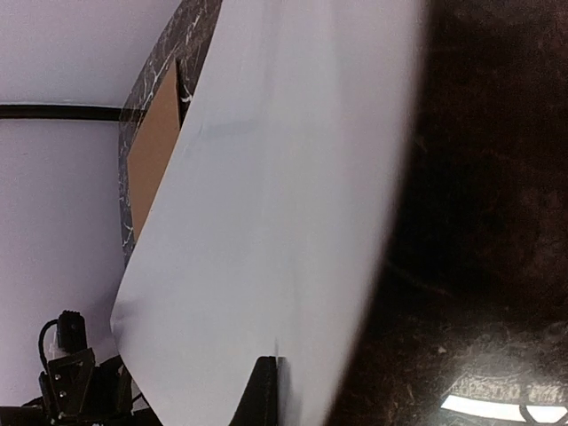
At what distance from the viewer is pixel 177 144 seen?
33.7 cm

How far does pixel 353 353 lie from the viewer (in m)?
0.158

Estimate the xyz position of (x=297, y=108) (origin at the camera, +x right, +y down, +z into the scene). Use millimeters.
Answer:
(14, -66, 183)

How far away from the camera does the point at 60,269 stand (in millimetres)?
627

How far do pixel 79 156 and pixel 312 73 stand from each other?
76.4 cm

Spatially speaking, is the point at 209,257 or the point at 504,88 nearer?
the point at 504,88

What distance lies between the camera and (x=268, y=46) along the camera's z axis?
8.06 inches

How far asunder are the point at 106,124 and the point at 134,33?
0.381m

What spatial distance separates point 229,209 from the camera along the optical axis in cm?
24.1

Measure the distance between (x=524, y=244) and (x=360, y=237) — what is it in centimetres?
8.2

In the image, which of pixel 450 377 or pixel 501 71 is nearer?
pixel 501 71

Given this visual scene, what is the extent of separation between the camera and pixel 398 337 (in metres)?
0.135

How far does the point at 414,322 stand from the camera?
12.8 cm

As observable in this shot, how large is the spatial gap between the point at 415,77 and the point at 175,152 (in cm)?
28.2

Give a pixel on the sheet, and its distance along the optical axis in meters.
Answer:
[266, 195], 0.207 meters

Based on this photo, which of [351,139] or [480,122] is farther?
[351,139]

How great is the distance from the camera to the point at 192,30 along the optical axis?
12.73 inches

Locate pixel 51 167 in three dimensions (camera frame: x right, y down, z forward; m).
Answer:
(-0.592, -0.122, 0.644)
